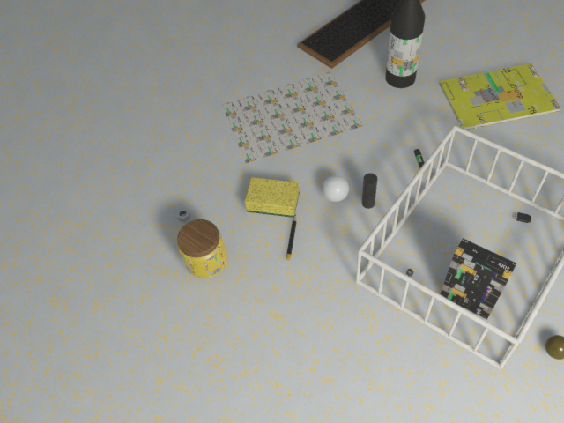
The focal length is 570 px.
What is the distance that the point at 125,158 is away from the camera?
1375mm

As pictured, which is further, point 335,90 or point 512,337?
point 335,90

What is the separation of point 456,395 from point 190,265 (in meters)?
0.547

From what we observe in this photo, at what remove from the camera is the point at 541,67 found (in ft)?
4.748

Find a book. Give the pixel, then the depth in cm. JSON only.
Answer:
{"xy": [499, 96], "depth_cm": 138.7}

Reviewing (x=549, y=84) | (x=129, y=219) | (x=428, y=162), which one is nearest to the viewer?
(x=428, y=162)

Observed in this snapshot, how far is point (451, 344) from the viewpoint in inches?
41.56

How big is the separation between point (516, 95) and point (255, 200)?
694 millimetres

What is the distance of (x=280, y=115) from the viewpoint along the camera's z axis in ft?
4.648

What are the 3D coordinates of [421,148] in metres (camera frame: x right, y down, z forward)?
(0.323, -0.146, 1.325)

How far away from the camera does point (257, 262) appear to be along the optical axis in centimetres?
118.4

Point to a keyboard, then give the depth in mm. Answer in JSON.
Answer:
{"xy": [349, 31], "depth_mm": 1555}

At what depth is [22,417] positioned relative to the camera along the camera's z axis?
1036mm

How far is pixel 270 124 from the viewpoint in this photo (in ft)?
4.600

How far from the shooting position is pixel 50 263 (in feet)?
3.999

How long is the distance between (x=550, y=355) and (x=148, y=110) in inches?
41.82

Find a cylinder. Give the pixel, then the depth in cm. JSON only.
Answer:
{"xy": [369, 190], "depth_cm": 118.7}

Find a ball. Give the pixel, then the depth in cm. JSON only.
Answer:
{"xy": [336, 189], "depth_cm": 121.4}

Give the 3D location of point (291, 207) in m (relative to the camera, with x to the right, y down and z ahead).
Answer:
(0.020, -0.008, 1.212)

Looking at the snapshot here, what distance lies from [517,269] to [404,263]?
0.725 ft

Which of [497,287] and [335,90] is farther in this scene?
[335,90]
